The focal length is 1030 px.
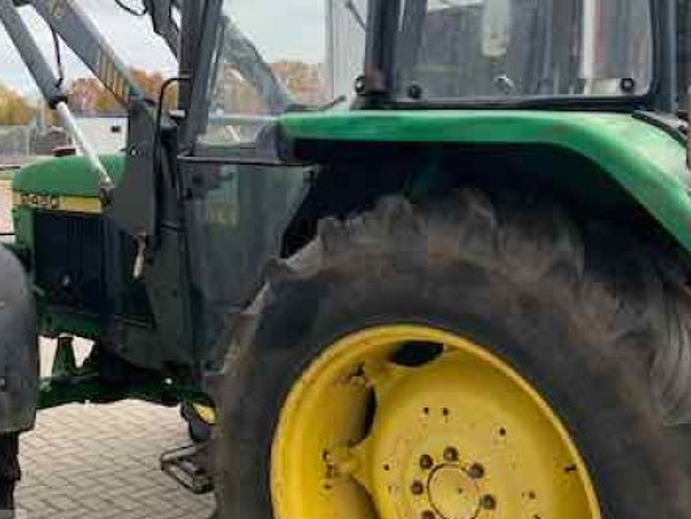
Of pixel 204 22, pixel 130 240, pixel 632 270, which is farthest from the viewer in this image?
pixel 130 240

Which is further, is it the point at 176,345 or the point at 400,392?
the point at 176,345

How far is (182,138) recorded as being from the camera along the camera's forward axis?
3433 mm

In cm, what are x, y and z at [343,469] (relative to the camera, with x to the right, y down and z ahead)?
(0, 57, 278)

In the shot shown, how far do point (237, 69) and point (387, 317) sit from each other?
1.21 meters

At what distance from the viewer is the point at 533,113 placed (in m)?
2.30

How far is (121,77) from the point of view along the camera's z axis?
3.69 m

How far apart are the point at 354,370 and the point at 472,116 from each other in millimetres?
771

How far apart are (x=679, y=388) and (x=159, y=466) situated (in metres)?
3.28

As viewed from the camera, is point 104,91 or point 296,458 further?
point 104,91

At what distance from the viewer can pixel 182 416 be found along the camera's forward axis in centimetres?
526

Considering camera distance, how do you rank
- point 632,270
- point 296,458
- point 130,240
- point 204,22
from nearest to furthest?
point 632,270
point 296,458
point 204,22
point 130,240

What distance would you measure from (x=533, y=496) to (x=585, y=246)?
0.62m

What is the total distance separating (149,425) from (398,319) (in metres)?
3.55

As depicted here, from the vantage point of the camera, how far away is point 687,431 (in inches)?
81.6

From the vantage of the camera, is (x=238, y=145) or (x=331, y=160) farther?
(x=238, y=145)

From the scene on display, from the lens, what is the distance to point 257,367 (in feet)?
8.57

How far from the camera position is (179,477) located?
445 centimetres

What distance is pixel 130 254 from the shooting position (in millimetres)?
4074

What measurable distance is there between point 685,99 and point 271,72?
1.31 metres

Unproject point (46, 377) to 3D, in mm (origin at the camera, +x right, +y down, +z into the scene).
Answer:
(-1294, 508, 4388)

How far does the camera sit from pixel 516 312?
7.36ft

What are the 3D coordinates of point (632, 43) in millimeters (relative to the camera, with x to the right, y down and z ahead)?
(697, -526, 2550)
